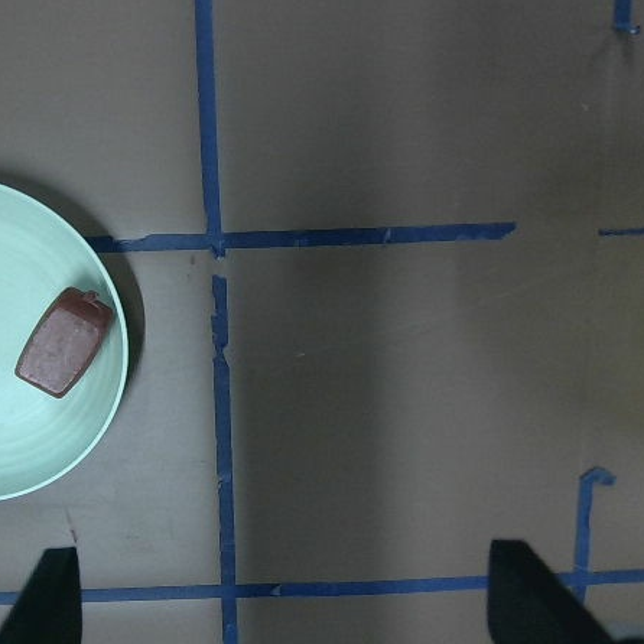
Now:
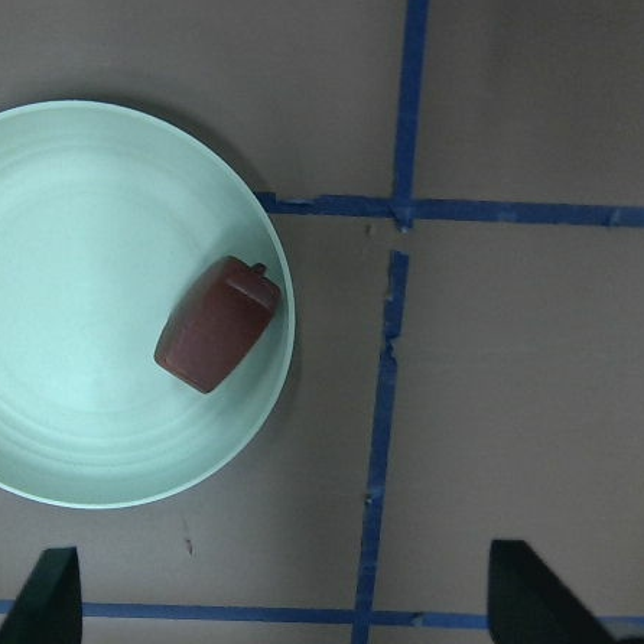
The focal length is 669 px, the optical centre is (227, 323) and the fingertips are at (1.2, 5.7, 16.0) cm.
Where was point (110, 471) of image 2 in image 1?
out of view
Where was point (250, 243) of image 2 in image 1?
[90, 276]
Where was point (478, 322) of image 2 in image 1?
[291, 328]
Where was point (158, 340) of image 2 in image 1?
[18, 358]
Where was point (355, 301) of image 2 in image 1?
[188, 318]
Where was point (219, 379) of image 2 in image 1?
[68, 385]
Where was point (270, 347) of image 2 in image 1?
[115, 358]
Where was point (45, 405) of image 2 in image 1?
out of view
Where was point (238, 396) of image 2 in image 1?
[97, 401]
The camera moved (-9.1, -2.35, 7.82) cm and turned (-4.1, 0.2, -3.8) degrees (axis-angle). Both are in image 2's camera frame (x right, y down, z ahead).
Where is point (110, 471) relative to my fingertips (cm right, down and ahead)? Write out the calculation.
Match in image 1: out of view, so can't triangulate
Estimated depth ≈ 35.3 cm
Right of the camera = (x - centre x) · depth / focal length = (110 - 227) · 35.3 / 669 = -6.2 cm
Down from the camera = (y - centre y) · depth / focal length = (471 - 323) · 35.3 / 669 = 7.8 cm
Offset = (right, down, depth) - fingertips = (-6.2, 7.8, 35.3) - (1.2, 5.7, 16.0) = (-7.4, 2.1, 19.3) cm
Would the fingertips close on that exact spot? no
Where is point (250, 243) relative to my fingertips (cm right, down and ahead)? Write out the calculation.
Match in image 1: (90, 276)
Lens distortion: small
Corrected for the turn = (90, 276) rotated by (4.1, -0.2, 3.8) degrees = (91, 218)
Disparity in x = 91 - 250 = -159 px
Pixels from centre = 91 - 227 = -136 px
Depth = (focal length · move right - pixels from centre · move ahead) / disparity = (669 · (-9.1) - (-136) · 7.82) / (-159) = (-6087.9 - (-1063.52)) / (-159) = -5024.38 / (-159) = 31.6 cm
Right of the camera = (x - centre x) · depth / focal length = (250 - 227) · 31.6 / 669 = 1.1 cm
Down from the camera = (y - centre y) · depth / focal length = (243 - 323) · 31.6 / 669 = -3.8 cm
Offset = (right, down, depth) - fingertips = (1.1, -3.8, 31.6) - (1.2, 5.7, 16.0) = (-0.1, -9.5, 15.6) cm
Would the fingertips close on that exact spot? no
